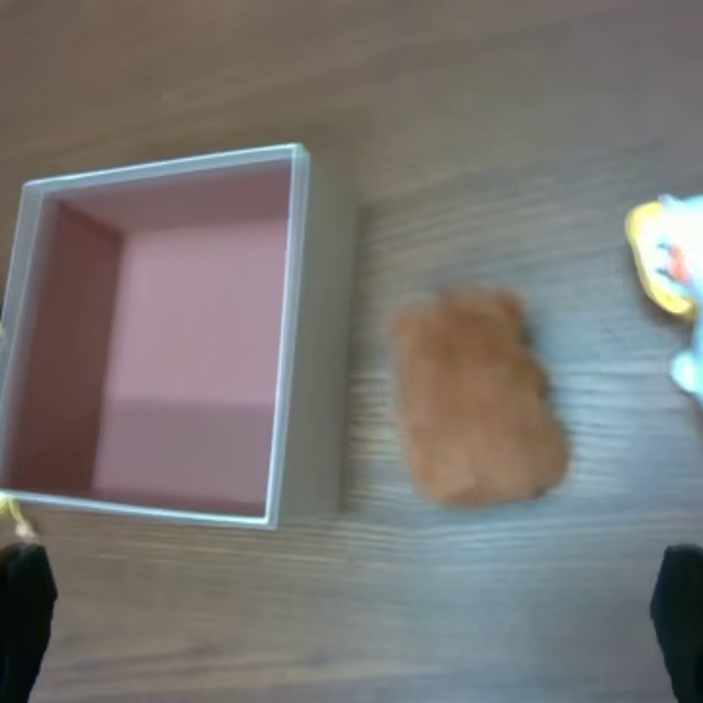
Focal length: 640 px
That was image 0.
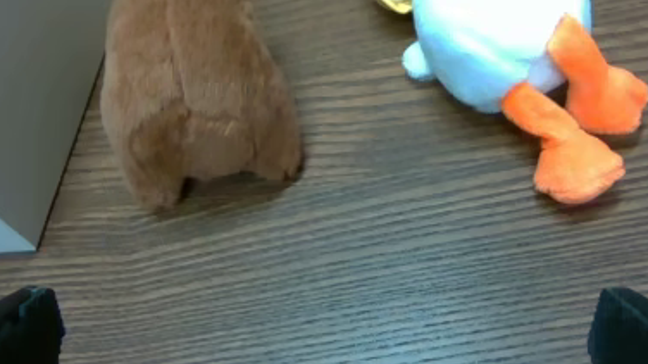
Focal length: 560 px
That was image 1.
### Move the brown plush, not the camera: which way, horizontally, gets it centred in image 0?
left

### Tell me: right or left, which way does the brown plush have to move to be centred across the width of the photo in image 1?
right

